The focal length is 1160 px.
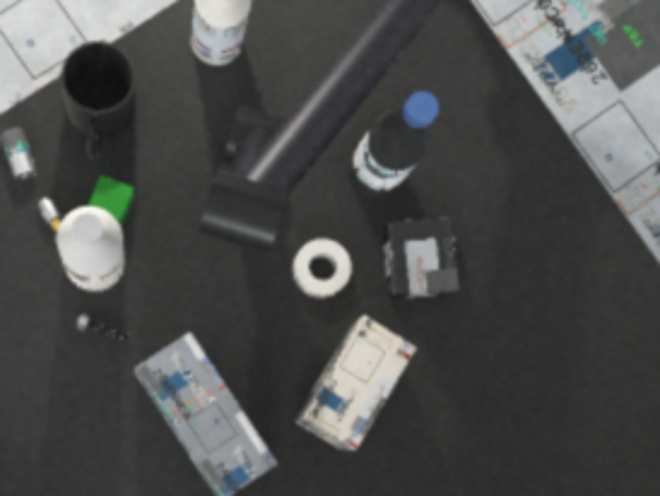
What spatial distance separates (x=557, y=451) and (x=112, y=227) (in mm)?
556

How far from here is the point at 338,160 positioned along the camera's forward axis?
52.26 inches

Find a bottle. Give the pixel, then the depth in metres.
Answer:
(393, 145), 1.169 metres

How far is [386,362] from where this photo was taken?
121.0cm

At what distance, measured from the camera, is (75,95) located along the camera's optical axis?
129.0 cm

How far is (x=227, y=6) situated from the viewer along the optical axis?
1191 millimetres

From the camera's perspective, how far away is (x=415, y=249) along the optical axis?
1.292 m

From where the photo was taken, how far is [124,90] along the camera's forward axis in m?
1.300

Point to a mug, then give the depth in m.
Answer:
(99, 87), 1.296 m

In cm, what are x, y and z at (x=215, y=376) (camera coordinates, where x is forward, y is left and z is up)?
(116.2, 11.6, -13.0)

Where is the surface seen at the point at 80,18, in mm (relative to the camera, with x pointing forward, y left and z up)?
(1942, 414, 379)

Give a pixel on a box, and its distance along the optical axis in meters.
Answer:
(420, 258), 1.291 meters

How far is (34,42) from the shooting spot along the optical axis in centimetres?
192.1

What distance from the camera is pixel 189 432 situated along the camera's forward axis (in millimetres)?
1147
